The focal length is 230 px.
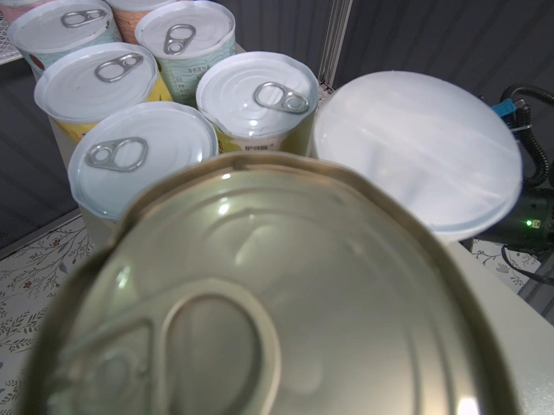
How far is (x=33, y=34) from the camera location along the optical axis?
0.533 ft

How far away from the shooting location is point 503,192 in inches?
3.29

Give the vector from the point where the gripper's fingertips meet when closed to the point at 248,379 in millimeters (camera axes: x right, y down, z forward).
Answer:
(-1, -4, -26)

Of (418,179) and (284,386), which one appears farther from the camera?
(418,179)

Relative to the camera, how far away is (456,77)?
546 mm

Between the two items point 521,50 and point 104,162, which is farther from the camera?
point 521,50

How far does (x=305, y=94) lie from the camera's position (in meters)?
0.146

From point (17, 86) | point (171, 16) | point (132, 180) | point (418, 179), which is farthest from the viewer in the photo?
point (17, 86)

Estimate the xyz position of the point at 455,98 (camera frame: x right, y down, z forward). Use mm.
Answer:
(74, -43, 103)

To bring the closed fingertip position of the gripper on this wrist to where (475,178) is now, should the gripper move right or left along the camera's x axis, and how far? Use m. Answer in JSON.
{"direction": "right", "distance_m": 0.076}

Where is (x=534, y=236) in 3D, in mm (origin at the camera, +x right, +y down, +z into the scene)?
(242, 25, 237)

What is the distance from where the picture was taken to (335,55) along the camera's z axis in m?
0.764

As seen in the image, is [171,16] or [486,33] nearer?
[171,16]

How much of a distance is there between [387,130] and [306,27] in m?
0.710

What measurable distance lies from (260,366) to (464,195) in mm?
87

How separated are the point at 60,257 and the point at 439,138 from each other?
69.2 cm

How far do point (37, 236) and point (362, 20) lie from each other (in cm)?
97.0

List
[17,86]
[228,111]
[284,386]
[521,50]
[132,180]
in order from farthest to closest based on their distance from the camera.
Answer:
[521,50]
[17,86]
[228,111]
[132,180]
[284,386]

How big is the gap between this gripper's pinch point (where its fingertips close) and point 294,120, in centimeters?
10.8

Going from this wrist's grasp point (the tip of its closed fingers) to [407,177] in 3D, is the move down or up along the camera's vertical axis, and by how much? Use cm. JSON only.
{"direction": "up", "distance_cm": 6.1}

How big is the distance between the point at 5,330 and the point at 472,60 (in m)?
1.073

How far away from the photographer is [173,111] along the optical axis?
0.134 metres

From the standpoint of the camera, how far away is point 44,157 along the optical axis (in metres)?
0.449

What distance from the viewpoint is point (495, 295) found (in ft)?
0.508

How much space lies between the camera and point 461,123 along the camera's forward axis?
0.317 ft

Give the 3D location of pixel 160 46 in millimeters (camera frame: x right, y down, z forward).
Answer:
(-85, -109, 164)

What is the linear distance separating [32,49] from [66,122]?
0.273 feet
